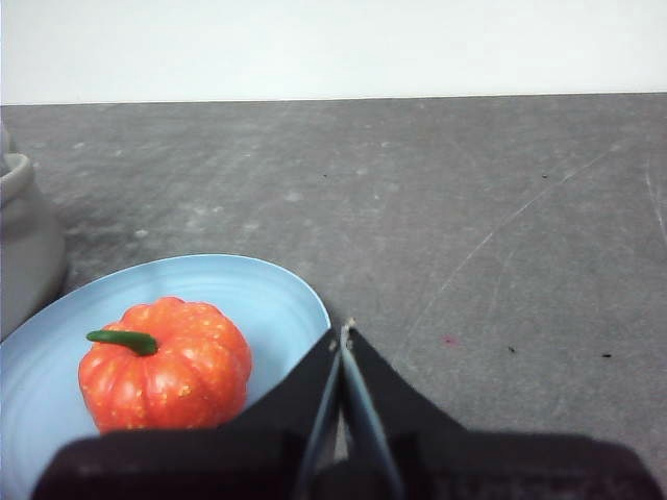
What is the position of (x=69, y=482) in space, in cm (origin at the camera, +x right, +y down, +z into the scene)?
(-3.0, 2.6, 5.2)

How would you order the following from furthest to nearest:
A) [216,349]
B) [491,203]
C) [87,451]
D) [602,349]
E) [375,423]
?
[491,203] → [602,349] → [216,349] → [375,423] → [87,451]

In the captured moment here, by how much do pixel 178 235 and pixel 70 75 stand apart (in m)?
0.583

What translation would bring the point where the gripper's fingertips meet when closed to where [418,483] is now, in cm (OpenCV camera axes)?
(0.9, 0.3, -7.6)

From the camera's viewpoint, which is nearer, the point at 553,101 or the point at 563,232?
the point at 563,232

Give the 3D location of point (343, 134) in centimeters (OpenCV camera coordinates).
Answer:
(0.2, -14.8, 61.0)

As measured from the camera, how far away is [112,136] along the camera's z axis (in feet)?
2.179

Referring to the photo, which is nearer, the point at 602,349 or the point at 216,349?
the point at 216,349

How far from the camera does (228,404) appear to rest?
22.2cm

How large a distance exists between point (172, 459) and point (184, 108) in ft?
2.568

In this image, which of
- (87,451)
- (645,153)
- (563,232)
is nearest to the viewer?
(87,451)

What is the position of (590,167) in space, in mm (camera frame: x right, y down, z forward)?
(250, -82, 475)

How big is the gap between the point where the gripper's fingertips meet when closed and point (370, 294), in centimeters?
20.3

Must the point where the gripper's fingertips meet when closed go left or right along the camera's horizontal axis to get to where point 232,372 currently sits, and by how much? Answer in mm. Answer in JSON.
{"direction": "left", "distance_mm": 52}

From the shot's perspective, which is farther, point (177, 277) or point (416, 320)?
point (177, 277)

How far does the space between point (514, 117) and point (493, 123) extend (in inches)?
1.41

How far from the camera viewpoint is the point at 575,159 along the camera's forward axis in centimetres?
49.2

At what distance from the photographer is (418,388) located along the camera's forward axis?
265mm

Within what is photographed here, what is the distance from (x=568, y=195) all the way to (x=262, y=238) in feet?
0.919

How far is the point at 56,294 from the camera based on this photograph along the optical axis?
0.336 m

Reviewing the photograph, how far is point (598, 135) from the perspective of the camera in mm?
541

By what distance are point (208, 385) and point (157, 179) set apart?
37.5 cm

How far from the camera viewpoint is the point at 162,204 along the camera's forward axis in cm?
47.7

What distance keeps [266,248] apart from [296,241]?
26 mm

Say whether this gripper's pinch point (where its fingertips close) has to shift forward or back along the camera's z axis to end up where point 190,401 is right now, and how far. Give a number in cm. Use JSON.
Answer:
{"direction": "forward", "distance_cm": 6.9}

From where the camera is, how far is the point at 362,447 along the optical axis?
9.5cm

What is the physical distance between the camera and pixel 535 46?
66.1cm
